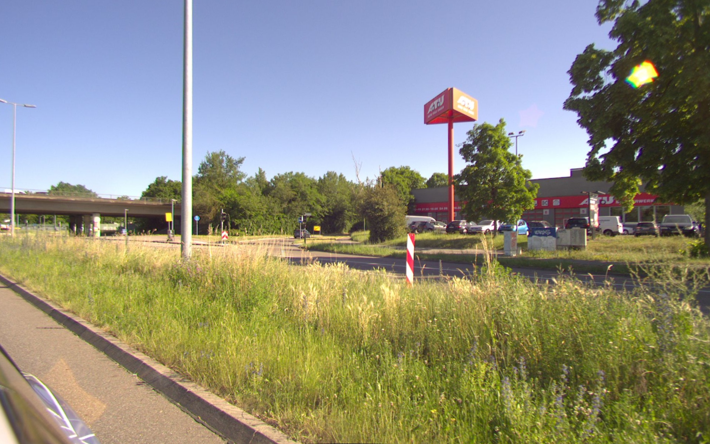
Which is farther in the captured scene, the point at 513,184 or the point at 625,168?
the point at 513,184

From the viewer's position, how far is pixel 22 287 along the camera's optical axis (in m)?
8.69

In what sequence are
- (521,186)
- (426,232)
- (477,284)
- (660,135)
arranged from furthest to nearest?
(426,232) → (521,186) → (660,135) → (477,284)

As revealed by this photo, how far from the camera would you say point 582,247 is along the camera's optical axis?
72.3ft

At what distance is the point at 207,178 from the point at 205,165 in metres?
3.71

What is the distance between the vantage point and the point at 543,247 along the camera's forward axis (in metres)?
23.2

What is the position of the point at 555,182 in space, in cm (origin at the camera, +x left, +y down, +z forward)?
(-2805, -498, 5017)

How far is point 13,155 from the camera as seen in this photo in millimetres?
26007

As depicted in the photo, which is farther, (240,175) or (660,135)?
(240,175)

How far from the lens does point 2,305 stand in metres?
7.10

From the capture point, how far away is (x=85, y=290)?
685 centimetres

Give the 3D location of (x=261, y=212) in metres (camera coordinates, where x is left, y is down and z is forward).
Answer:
(17.71, -1.67, 74.39)

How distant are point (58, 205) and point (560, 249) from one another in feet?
241

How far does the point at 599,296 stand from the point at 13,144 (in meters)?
35.0

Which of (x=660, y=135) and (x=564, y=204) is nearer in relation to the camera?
(x=660, y=135)

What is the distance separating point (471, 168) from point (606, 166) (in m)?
7.96

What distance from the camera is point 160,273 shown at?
7652mm

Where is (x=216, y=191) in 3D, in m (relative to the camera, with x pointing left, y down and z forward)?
(27.87, -5.91, 77.01)

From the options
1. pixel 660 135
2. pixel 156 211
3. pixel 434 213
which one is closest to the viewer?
pixel 660 135

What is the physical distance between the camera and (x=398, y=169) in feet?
260

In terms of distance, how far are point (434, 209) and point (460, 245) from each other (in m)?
34.2

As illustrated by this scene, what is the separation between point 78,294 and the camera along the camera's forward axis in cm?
678

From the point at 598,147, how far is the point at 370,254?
13221mm
